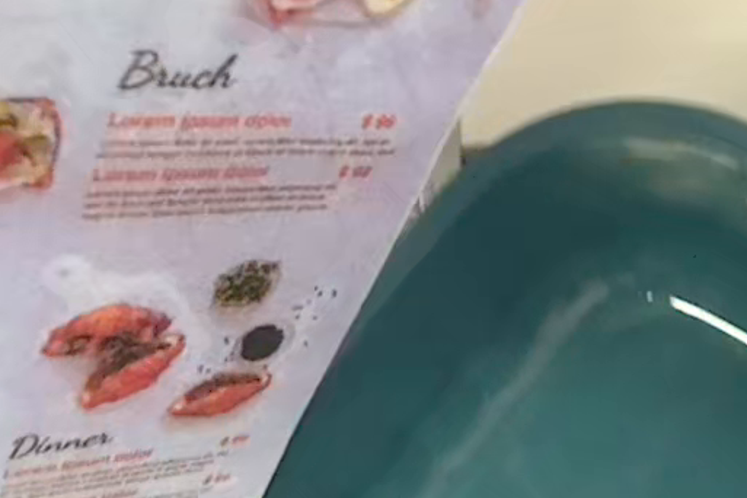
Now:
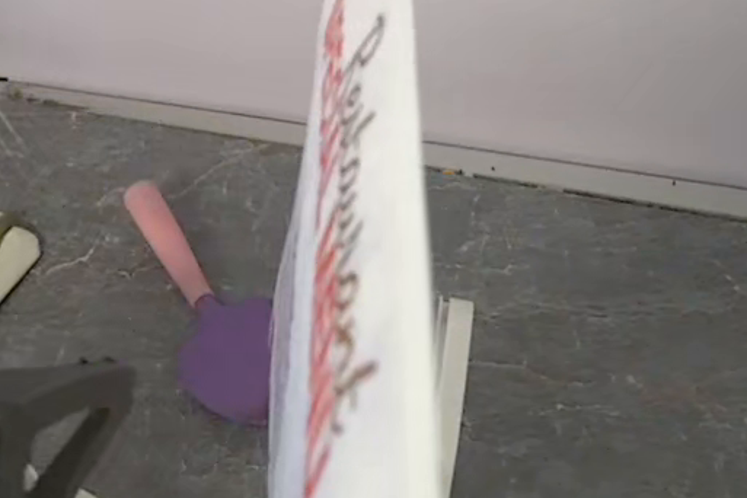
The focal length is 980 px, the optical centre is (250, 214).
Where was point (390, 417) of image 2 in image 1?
moved
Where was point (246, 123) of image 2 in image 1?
out of view
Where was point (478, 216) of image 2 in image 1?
out of view
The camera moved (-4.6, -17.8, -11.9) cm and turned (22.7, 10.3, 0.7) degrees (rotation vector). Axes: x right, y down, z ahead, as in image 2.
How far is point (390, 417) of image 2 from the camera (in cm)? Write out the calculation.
In image 1: it moved, so can't triangulate
Estimated depth ≈ 7.2 cm
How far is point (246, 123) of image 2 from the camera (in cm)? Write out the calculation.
In image 1: out of view, so can't triangulate
Estimated depth ≈ 75.6 cm
